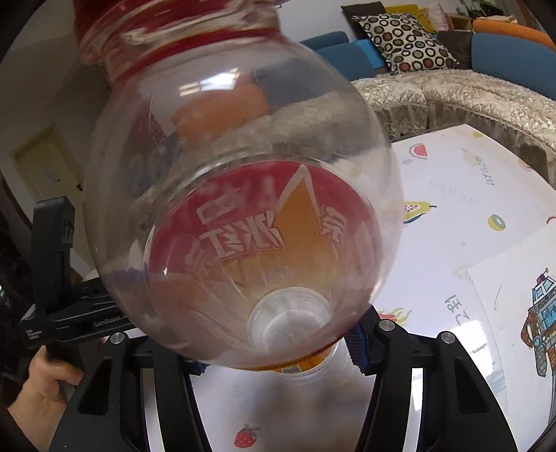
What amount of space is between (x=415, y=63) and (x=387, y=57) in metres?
0.233

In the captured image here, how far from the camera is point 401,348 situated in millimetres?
62

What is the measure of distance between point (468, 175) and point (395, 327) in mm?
279

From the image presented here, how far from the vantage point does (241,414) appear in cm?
13.5

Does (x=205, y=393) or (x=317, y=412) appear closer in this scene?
(x=317, y=412)

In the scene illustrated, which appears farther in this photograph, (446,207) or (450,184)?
(450,184)

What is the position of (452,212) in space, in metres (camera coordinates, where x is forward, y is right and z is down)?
(0.191, 0.197, -0.016)

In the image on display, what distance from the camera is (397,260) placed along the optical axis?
0.617ft

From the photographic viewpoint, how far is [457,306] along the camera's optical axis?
0.126 metres

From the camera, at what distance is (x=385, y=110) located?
0.764 metres

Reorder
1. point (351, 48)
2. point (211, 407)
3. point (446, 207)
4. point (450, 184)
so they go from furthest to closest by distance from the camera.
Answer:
point (351, 48) > point (450, 184) > point (446, 207) > point (211, 407)

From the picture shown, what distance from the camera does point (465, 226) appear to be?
17.0 centimetres

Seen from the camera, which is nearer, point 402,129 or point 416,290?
point 416,290

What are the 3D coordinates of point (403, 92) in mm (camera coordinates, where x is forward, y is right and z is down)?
(730, 555, -601)

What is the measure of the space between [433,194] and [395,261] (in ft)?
0.378

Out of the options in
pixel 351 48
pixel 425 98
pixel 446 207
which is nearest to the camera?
pixel 446 207

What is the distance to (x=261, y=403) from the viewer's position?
0.455 ft

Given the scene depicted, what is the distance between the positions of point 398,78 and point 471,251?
49.01 inches

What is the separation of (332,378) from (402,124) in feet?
3.315

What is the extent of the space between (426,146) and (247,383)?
424mm

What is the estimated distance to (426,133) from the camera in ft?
1.077

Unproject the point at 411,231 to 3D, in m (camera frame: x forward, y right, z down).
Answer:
(0.203, 0.142, 0.005)

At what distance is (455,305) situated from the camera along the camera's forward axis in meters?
0.128
